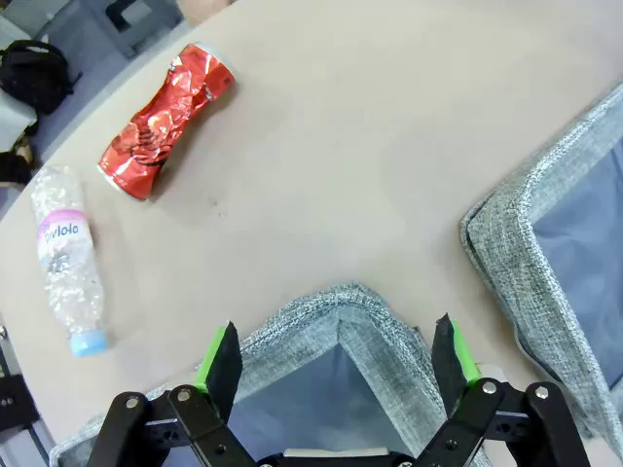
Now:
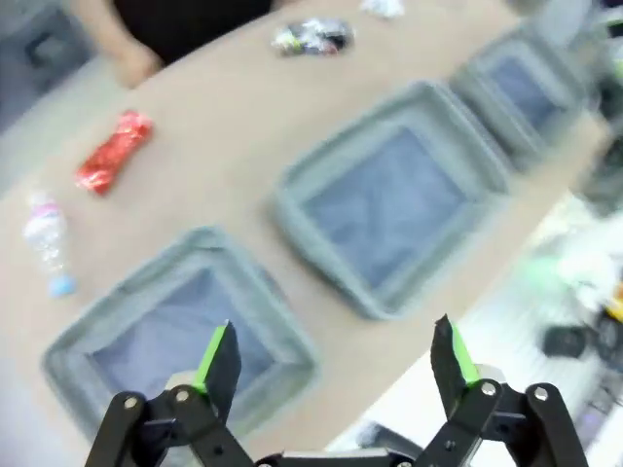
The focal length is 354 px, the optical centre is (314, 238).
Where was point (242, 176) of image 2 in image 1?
[406, 171]
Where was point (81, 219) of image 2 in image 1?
[116, 235]
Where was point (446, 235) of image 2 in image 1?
out of view
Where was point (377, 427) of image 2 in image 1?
out of view
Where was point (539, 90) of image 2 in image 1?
out of view
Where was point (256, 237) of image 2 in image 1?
[429, 294]
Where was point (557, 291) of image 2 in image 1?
out of view
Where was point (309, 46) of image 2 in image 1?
out of view
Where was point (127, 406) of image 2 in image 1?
on the gripper
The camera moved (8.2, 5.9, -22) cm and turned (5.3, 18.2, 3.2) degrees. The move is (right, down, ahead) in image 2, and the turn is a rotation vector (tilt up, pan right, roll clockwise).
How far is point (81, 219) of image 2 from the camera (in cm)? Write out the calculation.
Same point in image 1: (116, 235)
Lens distortion: too large to triangulate
Estimated depth ≈ 42.6 cm
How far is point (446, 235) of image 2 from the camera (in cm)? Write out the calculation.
Same point in image 1: out of view, so can't triangulate
Estimated depth ≈ 49.4 cm
